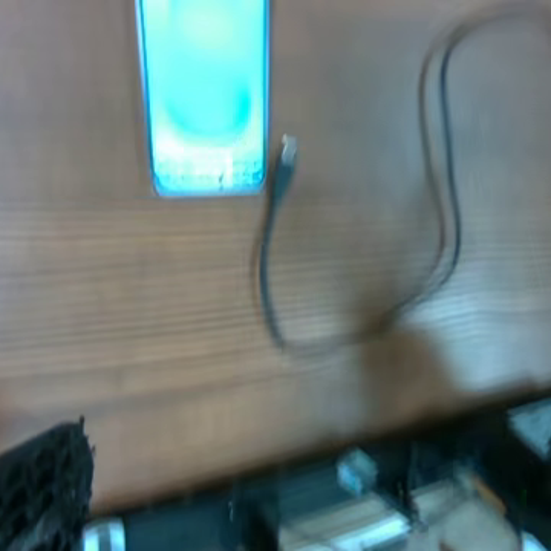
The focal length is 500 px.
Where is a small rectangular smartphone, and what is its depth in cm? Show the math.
Position in the image: (202, 37)
Endpoints: (144, 97), (268, 97)
Span in pixels = 268 - 144 = 124 px
Real span ≈ 7.3 cm
Distance from the camera = focal length × real span / span in pixels = 500 × 7.3 / 124 = 29.4 cm
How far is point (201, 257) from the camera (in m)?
0.331
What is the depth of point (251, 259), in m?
0.346
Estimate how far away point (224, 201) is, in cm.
32.4
